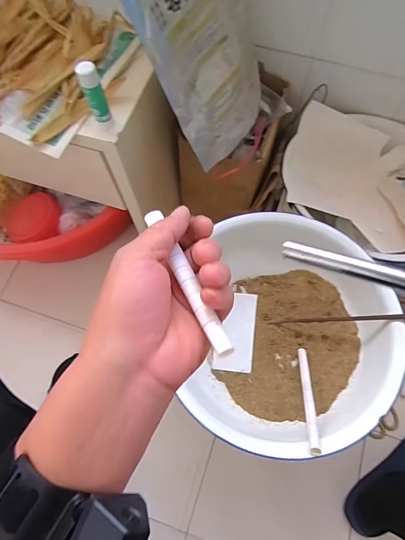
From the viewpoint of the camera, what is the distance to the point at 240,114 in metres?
0.622

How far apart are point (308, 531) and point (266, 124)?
0.825m

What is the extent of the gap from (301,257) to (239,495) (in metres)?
0.696

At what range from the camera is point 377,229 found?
646mm

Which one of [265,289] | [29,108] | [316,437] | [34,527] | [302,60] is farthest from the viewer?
[302,60]

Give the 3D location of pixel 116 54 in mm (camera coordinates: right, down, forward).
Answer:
(-136, -341, 553)

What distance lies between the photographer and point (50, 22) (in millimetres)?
551

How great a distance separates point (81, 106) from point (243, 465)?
0.737 metres

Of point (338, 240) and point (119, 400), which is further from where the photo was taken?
point (338, 240)

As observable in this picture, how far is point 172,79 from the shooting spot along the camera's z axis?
1.667 ft

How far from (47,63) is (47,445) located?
55.2 cm

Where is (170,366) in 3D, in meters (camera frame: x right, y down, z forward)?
(-0.020, 0.062, 0.224)

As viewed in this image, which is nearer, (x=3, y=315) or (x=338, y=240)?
(x=338, y=240)

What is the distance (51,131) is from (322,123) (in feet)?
1.645

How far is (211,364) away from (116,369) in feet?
1.251

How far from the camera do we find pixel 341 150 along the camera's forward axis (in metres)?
0.712

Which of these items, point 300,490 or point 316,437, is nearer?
point 316,437

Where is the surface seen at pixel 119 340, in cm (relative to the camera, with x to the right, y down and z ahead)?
(-5.1, 4.3, 21.3)

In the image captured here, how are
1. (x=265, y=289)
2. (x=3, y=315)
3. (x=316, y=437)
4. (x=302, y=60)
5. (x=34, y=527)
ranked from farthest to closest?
(x=3, y=315) → (x=302, y=60) → (x=265, y=289) → (x=316, y=437) → (x=34, y=527)

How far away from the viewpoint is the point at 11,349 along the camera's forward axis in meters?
0.796

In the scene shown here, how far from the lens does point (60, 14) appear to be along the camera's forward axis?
0.559m

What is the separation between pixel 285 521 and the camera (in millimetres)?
707

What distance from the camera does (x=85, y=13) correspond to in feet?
1.855
